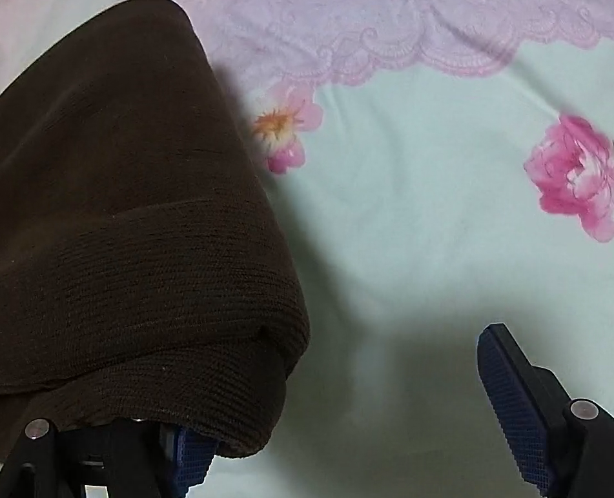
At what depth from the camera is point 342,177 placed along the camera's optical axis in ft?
0.66

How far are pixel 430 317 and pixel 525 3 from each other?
0.20 m

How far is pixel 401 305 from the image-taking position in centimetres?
18.2

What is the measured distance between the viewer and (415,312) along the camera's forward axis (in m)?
0.18

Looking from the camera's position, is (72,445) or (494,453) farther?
(494,453)

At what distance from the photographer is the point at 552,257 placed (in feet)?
0.53

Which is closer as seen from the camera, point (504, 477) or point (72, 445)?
point (72, 445)

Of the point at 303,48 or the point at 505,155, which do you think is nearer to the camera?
the point at 505,155

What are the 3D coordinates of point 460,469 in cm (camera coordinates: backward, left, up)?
(-15.8, -6.8, -10.6)

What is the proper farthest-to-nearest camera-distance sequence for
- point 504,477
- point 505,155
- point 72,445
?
point 505,155
point 504,477
point 72,445

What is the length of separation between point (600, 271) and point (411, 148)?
0.12 m

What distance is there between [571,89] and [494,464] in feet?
0.66

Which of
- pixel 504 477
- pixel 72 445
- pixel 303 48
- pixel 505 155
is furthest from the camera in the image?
pixel 303 48

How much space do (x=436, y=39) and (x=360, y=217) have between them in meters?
0.12

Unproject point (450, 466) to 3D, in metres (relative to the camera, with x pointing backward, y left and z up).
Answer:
(-0.160, -0.064, -0.104)

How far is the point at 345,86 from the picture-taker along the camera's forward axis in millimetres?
211

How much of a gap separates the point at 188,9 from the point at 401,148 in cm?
18.1

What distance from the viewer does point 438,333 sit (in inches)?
6.85

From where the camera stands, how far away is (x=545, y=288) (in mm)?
161

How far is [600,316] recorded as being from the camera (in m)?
0.15

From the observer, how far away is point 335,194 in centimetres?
20.2

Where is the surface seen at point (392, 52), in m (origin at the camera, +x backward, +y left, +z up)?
(-0.205, -0.047, 0.113)

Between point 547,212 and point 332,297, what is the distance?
11.4cm
